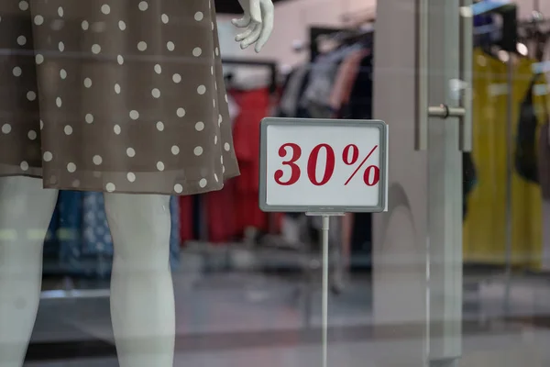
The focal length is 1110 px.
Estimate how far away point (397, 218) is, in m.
2.36
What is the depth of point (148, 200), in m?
1.86
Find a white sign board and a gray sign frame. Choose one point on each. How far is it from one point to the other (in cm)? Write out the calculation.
White sign board: pixel (323, 165), depth ≈ 194.4 cm
Gray sign frame: pixel (320, 124), depth ≈ 196.2 cm
Gap across the image ≈ 7.3 cm
Depth gap = 196.2 - 194.4 = 1.8 cm
Straight-line distance = sqrt(gap across the image^2 + depth gap^2) = sqrt(7.3^2 + 1.8^2) = 7.5 cm
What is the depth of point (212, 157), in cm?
185.5
